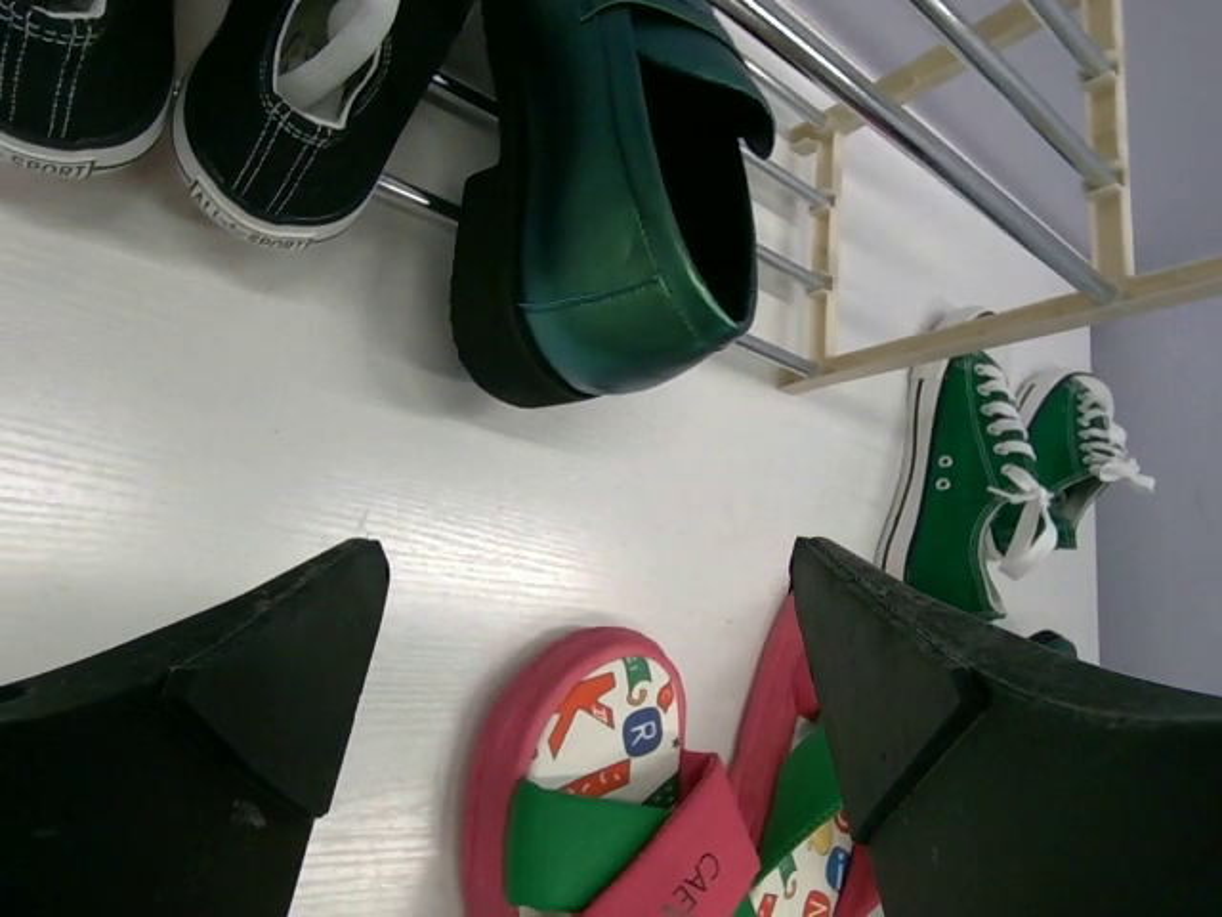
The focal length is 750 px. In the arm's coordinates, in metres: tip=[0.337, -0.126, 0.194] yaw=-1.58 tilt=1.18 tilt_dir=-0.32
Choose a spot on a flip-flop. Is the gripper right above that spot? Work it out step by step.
Flip-flop: pixel (596, 816)
Spot straight below the gripper: (322, 582)
Gap right in the picture ≈ 0.100 m
Gap up in the picture ≈ -0.093 m
Picture right, in the arm's axes = (cos(yaw), sin(yaw)) = (cos(-1.58), sin(-1.58)) = (-0.009, -1.000)
Picture up, in the arm's axes = (-sin(yaw), cos(yaw)) = (1.000, -0.009)
Move = gap right × picture right + gap up × picture up = 0.100 × (-0.009, -1.000) + (-0.093) × (1.000, -0.009) = (-0.094, -0.099) m
Goal = tip + move = (0.337, -0.126) + (-0.094, -0.099) = (0.243, -0.225) m
Distance to move = √((-0.094)² + (-0.099)²) = 0.137 m
Lined up (within 0.02 m)? 0.137 ≥ 0.02, so no
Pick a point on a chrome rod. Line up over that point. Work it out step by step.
Chrome rod: pixel (783, 29)
Spot straight below the gripper: (322, 582)
Gap right in the picture ≈ 0.057 m
Gap up in the picture ≈ 0.142 m
Picture right, in the arm's axes = (cos(yaw), sin(yaw)) = (cos(-1.58), sin(-1.58)) = (-0.009, -1.000)
Picture up, in the arm's axes = (-sin(yaw), cos(yaw)) = (1.000, -0.009)
Move = gap right × picture right + gap up × picture up = 0.057 × (-0.009, -1.000) + 0.142 × (1.000, -0.009) = (0.141, -0.058) m
Goal = tip + move = (0.337, -0.126) + (0.141, -0.058) = (0.478, -0.184) m
Distance to move = √(0.141² + (-0.058)²) = 0.152 m
Lined up already (within 0.02 m)? 0.152 ≥ 0.02, so no
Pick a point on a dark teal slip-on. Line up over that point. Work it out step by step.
Dark teal slip-on: pixel (604, 256)
Spot straight below the gripper: (322, 582)
Gap right in the picture ≈ 0.054 m
Gap up in the picture ≈ 0.107 m
Picture right, in the arm's axes = (cos(yaw), sin(yaw)) = (cos(-1.58), sin(-1.58)) = (-0.009, -1.000)
Picture up, in the arm's axes = (-sin(yaw), cos(yaw)) = (1.000, -0.009)
Move = gap right × picture right + gap up × picture up = 0.054 × (-0.009, -1.000) + 0.107 × (1.000, -0.009) = (0.107, -0.055) m
Goal = tip + move = (0.337, -0.126) + (0.107, -0.055) = (0.444, -0.181) m
Distance to move = √(0.107² + (-0.055)²) = 0.120 m
Lined up already (within 0.02 m)? 0.120 ≥ 0.02, so no
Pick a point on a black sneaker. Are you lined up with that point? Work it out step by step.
Black sneaker: pixel (287, 128)
Spot straight below the gripper: (322, 582)
Gap right in the picture ≈ -0.048 m
Gap up in the picture ≈ 0.118 m
Picture right, in the arm's axes = (cos(yaw), sin(yaw)) = (cos(-1.58), sin(-1.58)) = (-0.009, -1.000)
Picture up, in the arm's axes = (-sin(yaw), cos(yaw)) = (1.000, -0.009)
Move = gap right × picture right + gap up × picture up = -0.048 × (-0.009, -1.000) + 0.118 × (1.000, -0.009) = (0.118, 0.047) m
Goal = tip + move = (0.337, -0.126) + (0.118, 0.047) = (0.455, -0.079) m
Distance to move = √(0.118² + 0.047²) = 0.127 m
Lined up (within 0.02 m)? 0.127 ≥ 0.02, so no
